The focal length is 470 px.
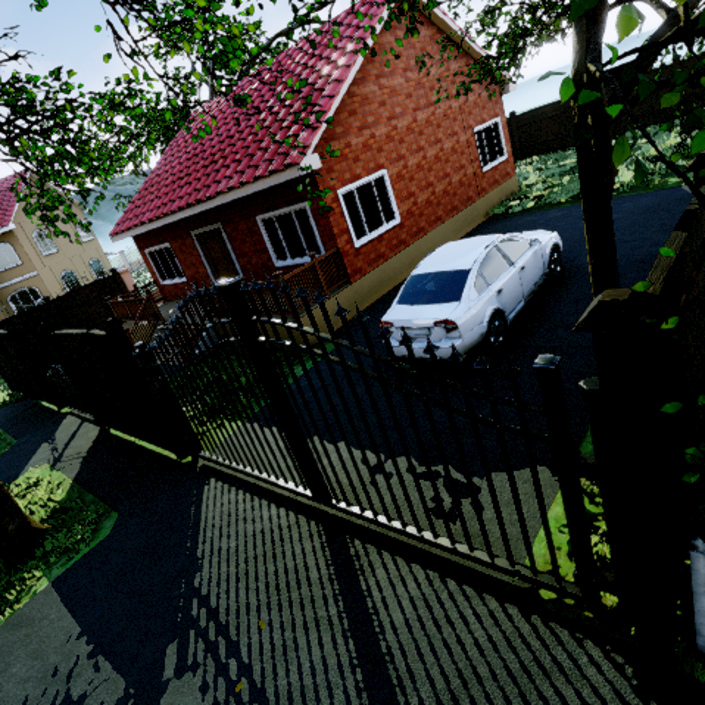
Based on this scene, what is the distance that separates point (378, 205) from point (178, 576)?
9.53 m

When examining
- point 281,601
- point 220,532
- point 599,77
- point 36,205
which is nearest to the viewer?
point 599,77

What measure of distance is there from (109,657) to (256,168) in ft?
31.8

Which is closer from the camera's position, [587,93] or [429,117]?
[587,93]

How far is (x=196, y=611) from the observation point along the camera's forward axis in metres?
4.93

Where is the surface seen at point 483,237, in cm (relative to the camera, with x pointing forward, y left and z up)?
(844, -229, 204)

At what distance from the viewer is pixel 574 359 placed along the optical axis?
265 inches

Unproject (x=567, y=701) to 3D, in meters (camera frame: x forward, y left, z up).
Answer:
(3.26, -1.44, -2.35)

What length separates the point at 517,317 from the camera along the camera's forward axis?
8508 millimetres

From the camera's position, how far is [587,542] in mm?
3399

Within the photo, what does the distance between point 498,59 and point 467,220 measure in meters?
10.1

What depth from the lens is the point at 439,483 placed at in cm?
546

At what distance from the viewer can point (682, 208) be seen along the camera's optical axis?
10.8 metres

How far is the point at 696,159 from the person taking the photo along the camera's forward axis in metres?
4.25

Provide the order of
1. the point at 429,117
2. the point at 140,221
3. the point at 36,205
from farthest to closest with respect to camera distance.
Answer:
the point at 140,221 → the point at 429,117 → the point at 36,205

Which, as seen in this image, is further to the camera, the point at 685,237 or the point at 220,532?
the point at 220,532

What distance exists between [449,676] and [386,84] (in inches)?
494

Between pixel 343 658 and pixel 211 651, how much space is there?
4.54 ft

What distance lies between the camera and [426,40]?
521 inches

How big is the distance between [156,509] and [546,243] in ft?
26.7

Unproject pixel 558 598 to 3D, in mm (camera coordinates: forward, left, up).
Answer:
(3912, -1657, -1986)

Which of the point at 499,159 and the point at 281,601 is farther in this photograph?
the point at 499,159

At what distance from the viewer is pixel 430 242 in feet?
45.0
